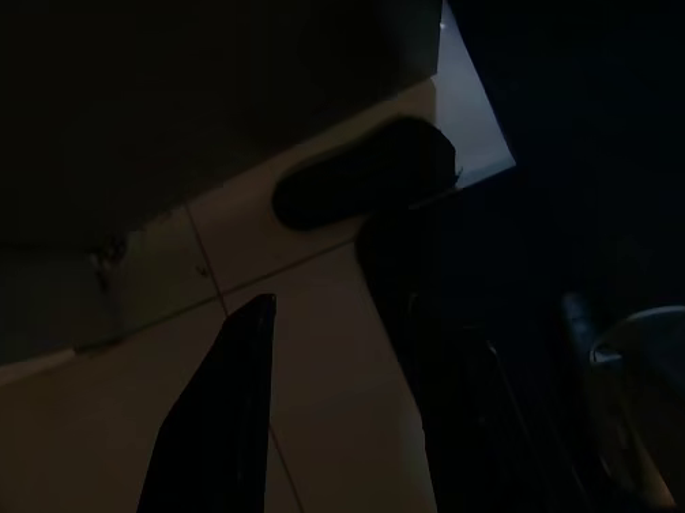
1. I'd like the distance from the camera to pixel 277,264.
Depth: 70.2 centimeters.
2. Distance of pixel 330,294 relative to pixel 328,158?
Somewhere around 16.8 centimeters.
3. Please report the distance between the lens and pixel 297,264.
Pixel 297,264 sits about 69.8 centimeters away.
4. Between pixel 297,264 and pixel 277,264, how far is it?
About 2.7 centimeters.
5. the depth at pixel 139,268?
About 73.3 centimeters.
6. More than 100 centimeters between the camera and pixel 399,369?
no
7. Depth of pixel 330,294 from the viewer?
The camera is 69.1 centimeters from pixel 330,294.
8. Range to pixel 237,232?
Looks like 71.0 centimeters.
